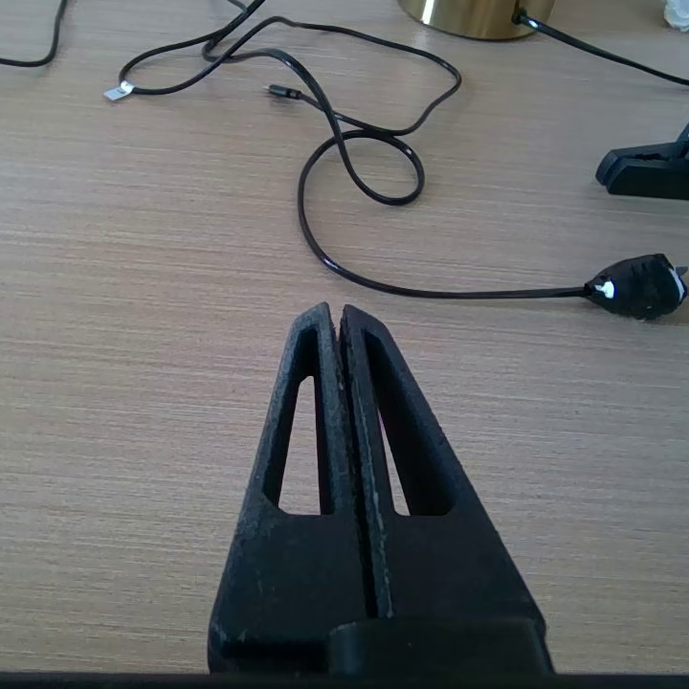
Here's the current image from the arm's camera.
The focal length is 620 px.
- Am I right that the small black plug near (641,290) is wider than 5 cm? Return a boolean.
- False
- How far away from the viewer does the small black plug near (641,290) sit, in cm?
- 28.8 cm.
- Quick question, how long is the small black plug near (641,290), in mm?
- 43 mm.
